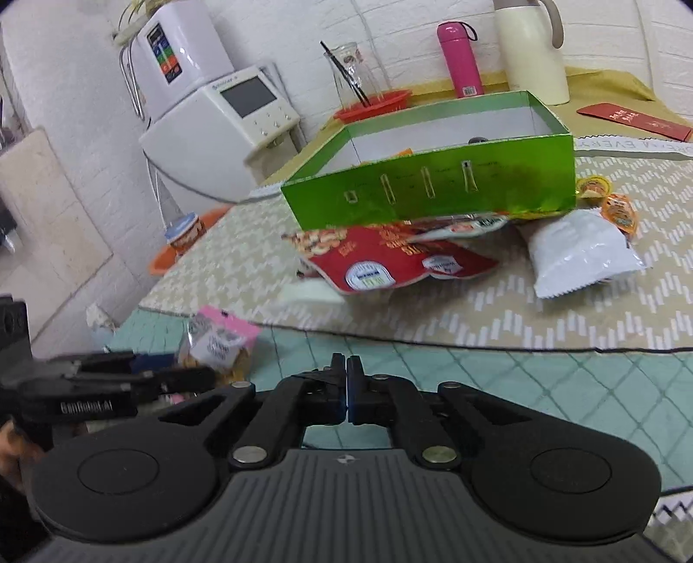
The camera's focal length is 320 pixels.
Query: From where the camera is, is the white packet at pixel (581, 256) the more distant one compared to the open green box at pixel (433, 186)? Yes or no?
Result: No
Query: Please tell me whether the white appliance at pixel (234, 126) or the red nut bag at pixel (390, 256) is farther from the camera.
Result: The white appliance
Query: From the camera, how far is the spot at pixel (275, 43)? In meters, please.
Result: 0.698 m
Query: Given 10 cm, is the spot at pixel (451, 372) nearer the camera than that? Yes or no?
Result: No
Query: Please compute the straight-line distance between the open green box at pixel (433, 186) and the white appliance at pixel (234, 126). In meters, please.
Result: 0.601 m
